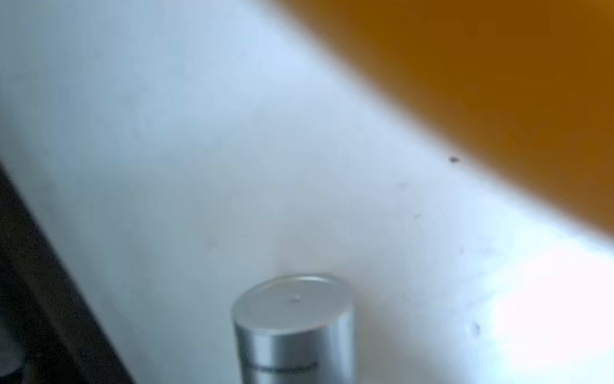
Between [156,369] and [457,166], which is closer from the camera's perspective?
[457,166]

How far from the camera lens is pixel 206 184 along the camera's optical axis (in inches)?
3.21

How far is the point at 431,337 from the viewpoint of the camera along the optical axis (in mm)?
79

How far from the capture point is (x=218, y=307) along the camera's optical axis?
8.7 centimetres

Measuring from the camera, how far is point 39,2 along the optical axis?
0.080 meters

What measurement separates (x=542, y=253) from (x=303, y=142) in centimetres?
5.2

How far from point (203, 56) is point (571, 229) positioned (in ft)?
0.249

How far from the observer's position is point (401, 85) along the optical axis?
0.069 metres

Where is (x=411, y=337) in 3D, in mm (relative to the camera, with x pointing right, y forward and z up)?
(23, 80, -30)

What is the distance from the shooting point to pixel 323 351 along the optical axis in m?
0.064

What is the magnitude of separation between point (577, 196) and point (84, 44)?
9.5 centimetres

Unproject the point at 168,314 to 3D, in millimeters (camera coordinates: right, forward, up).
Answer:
(-29, 90, -26)

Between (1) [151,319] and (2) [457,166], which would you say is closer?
(2) [457,166]

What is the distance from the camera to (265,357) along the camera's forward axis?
64 mm

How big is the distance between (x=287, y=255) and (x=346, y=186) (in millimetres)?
19

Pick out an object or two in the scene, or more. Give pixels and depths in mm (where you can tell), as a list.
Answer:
- storage box [609,39]
- silver lipstick [298,365]: 63 mm

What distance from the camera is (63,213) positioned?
0.089 m
